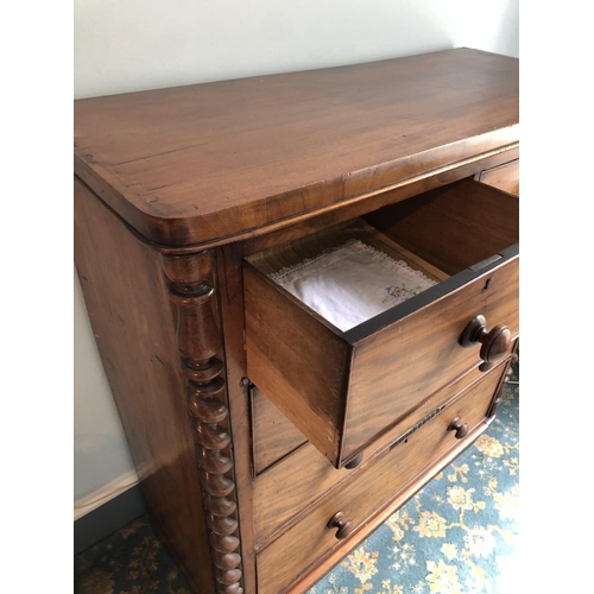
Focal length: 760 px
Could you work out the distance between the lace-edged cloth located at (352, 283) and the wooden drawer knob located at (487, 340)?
23.1 cm.
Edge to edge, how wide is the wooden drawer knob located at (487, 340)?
6.0 cm.
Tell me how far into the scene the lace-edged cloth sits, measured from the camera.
110.5 cm.
